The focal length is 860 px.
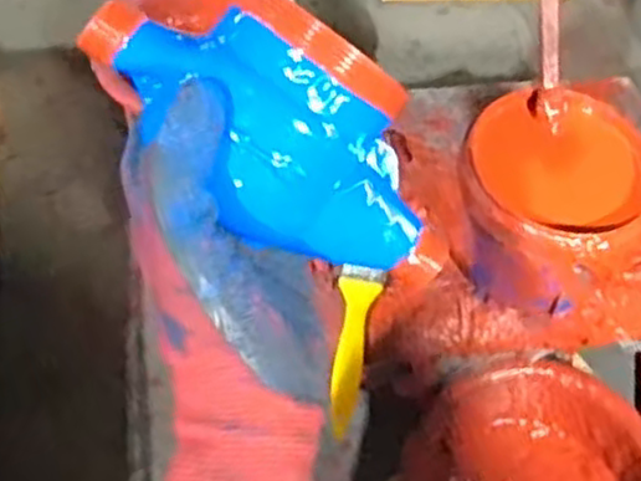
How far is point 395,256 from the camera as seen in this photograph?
341mm

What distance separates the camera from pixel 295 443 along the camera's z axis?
0.297m

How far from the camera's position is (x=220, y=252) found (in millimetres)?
283

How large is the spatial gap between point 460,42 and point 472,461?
1.934ft

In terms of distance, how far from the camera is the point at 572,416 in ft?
2.639

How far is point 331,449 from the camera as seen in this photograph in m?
0.808

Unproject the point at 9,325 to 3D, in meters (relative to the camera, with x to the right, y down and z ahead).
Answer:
(-0.318, 0.082, 0.916)

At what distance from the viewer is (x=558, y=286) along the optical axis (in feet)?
2.162

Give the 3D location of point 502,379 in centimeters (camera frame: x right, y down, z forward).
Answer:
(16.6, 12.3, 79.5)

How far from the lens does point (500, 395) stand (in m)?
0.804

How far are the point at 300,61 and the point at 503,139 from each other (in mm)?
386

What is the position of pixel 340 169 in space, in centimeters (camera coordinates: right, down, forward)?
(0.8, -2.7, 31.3)

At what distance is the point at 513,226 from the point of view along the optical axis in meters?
0.611

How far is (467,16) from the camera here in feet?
3.864
